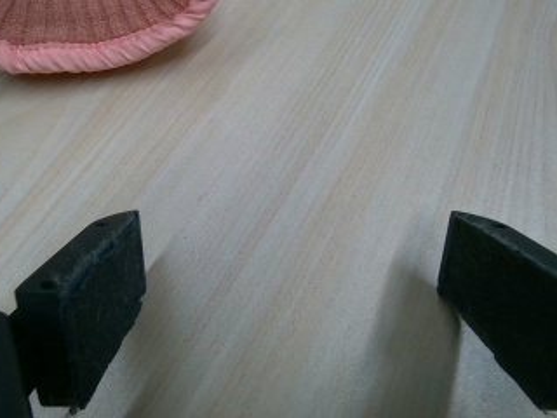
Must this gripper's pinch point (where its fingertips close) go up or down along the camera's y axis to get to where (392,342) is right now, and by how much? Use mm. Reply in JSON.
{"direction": "down", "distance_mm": 27}

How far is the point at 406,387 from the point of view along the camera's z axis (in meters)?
0.093

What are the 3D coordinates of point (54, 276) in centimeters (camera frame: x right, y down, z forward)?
(-3.6, 1.1, 5.9)

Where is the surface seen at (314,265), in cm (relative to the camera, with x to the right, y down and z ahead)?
(1.0, 1.6, 10.7)

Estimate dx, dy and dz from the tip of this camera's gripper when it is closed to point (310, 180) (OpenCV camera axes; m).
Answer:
(0.006, -0.017, 0.006)

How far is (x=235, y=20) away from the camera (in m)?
0.156

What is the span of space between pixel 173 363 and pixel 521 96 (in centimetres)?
14.7

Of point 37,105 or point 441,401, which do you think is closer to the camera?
point 441,401

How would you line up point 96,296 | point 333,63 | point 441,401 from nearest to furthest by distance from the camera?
1. point 96,296
2. point 441,401
3. point 333,63

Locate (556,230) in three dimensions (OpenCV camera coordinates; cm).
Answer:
(8.2, 0.6, 11.6)

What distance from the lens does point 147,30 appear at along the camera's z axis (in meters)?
0.125

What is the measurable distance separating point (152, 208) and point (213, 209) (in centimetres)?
1.8

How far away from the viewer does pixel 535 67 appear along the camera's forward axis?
0.149 metres

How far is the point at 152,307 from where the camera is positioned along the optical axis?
0.098 metres

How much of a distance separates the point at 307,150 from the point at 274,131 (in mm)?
13

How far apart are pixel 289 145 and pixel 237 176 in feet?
0.069

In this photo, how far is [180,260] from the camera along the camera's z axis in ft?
0.345

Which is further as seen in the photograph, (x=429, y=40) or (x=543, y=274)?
(x=429, y=40)

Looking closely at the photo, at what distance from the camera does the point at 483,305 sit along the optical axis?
80mm

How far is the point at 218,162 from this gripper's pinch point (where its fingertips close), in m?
0.033

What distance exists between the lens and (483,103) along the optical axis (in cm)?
13.9

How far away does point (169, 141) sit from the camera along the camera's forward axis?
0.124 m

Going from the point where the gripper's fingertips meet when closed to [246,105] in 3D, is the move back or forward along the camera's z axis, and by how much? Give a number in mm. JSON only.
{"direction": "forward", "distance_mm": 19}

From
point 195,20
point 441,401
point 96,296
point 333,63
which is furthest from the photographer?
point 333,63

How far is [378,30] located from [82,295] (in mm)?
148

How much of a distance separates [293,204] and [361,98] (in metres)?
0.051
